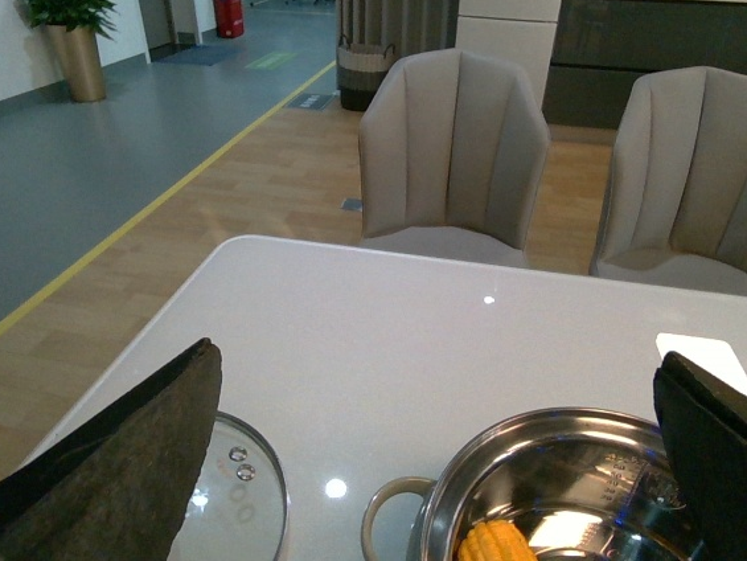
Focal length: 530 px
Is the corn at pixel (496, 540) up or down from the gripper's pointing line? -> down
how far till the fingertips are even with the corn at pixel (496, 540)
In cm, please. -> roughly 12.6 centimeters
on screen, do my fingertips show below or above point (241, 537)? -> above
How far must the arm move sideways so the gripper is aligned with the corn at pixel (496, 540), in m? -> right: 0.063 meters
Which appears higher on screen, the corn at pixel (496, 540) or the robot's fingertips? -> the robot's fingertips
